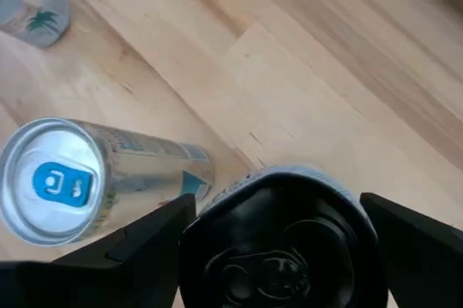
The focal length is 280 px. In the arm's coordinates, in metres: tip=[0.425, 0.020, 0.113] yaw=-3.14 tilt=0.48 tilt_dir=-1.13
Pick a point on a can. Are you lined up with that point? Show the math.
Can: at (87, 174)
Going straight down, the gripper lands at: (281, 202)
Offset right in the picture ≈ -0.074 m
Offset up in the picture ≈ 0.010 m
Picture right, in the arm's axes = (cos(yaw), sin(yaw)) = (cos(-3.14), sin(-3.14)) = (-1.000, -0.002)
Picture up, in the arm's axes = (-sin(yaw), cos(yaw)) = (0.002, -1.000)
Move = offset right × picture right + offset up × picture up = -0.074 × (-1.000, -0.002) + 0.010 × (0.002, -1.000) = (0.074, -0.010) m
New position = tip + move = (0.425, 0.020) + (0.074, -0.010) = (0.499, 0.010) m
Distance to move = √(0.074² + (-0.010)²) = 0.075 m
Lined up (within 0.02 m)? 0.075 ≥ 0.02, so no
